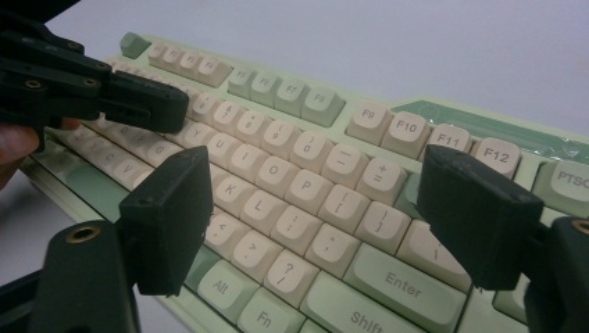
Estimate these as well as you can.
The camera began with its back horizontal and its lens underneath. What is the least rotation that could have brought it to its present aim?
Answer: 36 deg
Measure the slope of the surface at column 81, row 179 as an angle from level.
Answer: 5 deg
